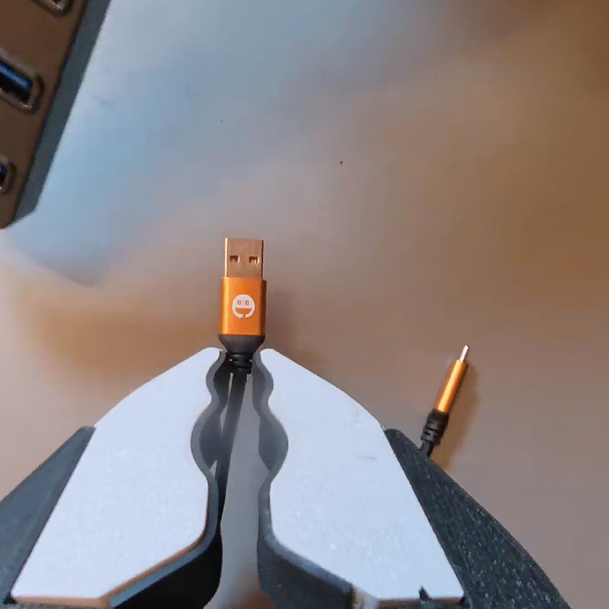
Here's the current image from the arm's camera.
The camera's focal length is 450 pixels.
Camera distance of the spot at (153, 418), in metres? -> 0.091
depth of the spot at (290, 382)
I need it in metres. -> 0.109
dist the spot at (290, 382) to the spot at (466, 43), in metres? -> 0.177
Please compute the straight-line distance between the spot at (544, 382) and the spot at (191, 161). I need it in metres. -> 0.166
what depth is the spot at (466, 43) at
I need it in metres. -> 0.219
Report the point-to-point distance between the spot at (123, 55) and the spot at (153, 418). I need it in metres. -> 0.152
